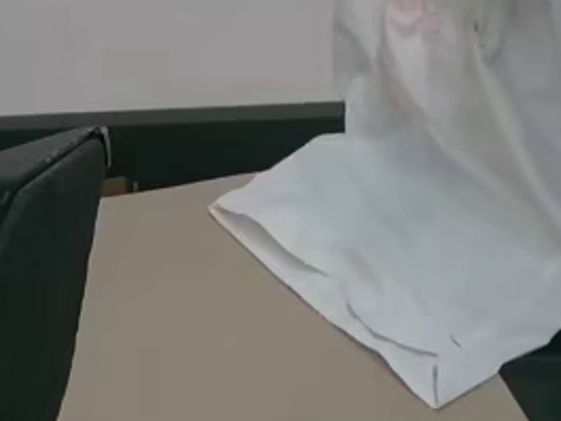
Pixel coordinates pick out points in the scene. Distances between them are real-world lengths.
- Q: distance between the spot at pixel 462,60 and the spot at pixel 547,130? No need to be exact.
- around 8 cm
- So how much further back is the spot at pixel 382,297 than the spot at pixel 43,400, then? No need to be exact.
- around 46 cm
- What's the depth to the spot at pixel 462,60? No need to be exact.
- around 58 cm
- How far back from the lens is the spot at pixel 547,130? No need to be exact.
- around 55 cm
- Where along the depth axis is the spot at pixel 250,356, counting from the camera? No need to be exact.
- around 52 cm
